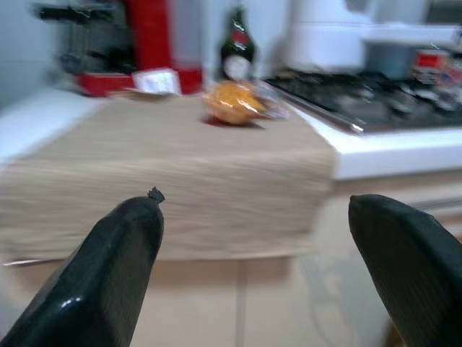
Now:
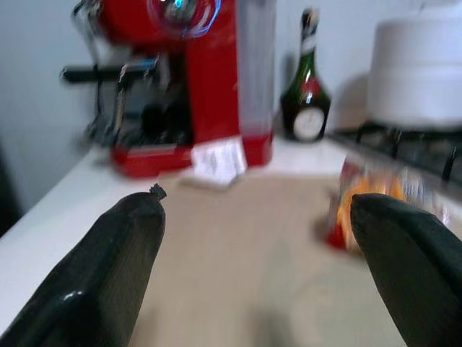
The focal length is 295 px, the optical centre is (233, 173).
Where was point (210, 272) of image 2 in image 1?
[129, 128]
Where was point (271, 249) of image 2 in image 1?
[172, 122]
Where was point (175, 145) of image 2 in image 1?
[124, 72]
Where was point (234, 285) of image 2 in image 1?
[141, 132]
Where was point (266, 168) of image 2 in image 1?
[198, 94]
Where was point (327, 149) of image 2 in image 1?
hidden
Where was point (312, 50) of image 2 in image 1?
[244, 8]
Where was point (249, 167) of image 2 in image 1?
[182, 92]
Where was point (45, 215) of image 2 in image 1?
[25, 110]
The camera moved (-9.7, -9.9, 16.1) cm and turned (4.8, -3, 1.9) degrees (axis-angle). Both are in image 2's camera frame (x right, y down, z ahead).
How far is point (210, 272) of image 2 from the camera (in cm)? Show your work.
Match in image 1: (129, 128)
Lens distortion: small
Corrected for the turn = (129, 128) rotated by (-4.8, 3, -1.9) degrees = (146, 157)
Disparity in y = 157 - 272 = -115 px
Pixels from centre = 157 - 173 = -16 px
Depth = (focal length * move down - pixels from centre * move ahead) / disparity = (295 * (-9.9) - (-16) * 16.1) / (-115) = (-2920.5 - (-257.6)) / (-115) = -2662.9 / (-115) = 23.2 cm
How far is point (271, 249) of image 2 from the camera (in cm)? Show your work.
Match in image 1: (172, 122)
Lens distortion: small
Corrected for the turn = (172, 122) rotated by (-4.8, 3, -1.9) degrees = (187, 149)
Disparity in y = 149 - 249 = -100 px
Pixels from centre = 149 - 173 = -24 px
Depth = (focal length * move down - pixels from centre * move ahead) / disparity = (295 * (-9.9) - (-24) * 16.1) / (-100) = (-2920.5 - (-386.4)) / (-100) = -2534.1 / (-100) = 25.3 cm
